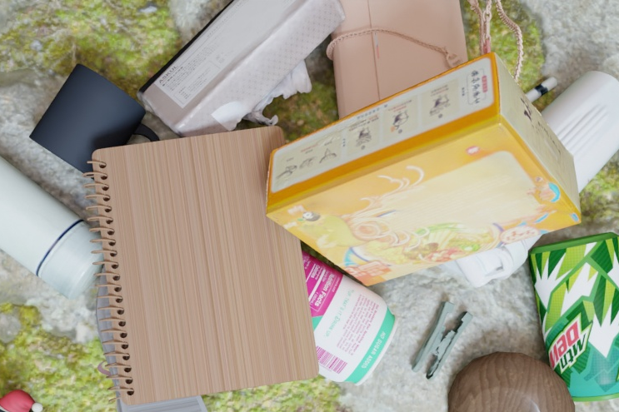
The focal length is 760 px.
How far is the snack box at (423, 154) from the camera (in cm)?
59.3
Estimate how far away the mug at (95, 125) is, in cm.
68.5
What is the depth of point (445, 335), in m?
0.72
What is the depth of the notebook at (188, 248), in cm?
62.3
